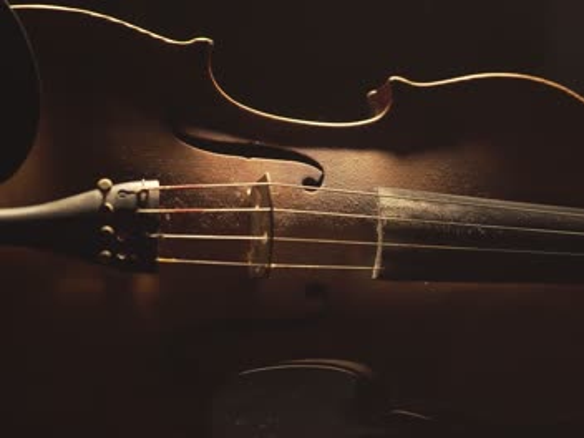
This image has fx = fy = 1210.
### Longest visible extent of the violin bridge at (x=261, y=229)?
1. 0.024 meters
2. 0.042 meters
2

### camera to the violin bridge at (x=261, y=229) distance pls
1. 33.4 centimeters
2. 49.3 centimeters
2

